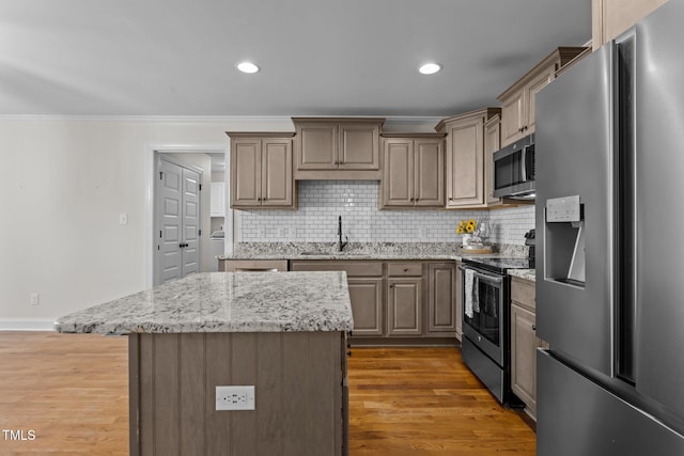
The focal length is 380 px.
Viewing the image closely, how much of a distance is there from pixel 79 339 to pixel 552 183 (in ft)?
15.2

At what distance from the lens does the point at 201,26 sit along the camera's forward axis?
243 cm

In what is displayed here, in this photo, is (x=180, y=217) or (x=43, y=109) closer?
(x=43, y=109)

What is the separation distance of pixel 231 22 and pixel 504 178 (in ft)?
7.31

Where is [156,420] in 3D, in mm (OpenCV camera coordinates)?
(-551, 572, 1123)

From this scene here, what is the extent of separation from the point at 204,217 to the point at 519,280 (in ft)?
17.9

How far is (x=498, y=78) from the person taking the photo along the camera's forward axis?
3.27 meters

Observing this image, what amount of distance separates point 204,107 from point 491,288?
3349 mm

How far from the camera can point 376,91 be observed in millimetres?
3525

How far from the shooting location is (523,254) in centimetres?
356

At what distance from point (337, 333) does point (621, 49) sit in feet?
3.47

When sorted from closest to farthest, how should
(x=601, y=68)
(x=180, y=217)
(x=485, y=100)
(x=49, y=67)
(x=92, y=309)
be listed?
(x=601, y=68), (x=92, y=309), (x=49, y=67), (x=485, y=100), (x=180, y=217)

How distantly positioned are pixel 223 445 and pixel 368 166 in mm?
3249

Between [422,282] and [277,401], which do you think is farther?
[422,282]

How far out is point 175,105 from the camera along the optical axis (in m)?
3.97

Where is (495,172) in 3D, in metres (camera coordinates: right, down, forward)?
(1.27, -0.46, 3.13)

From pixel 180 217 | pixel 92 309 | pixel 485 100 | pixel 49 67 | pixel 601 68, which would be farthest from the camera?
pixel 180 217

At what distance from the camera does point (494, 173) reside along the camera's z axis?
3156mm

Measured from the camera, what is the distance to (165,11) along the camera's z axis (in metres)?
2.26

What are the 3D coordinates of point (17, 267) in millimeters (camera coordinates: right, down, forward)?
(-3761, 458, 4379)

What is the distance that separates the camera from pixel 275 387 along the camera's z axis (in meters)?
1.13

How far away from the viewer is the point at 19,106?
407 centimetres

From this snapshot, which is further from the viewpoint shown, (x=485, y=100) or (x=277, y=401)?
(x=485, y=100)
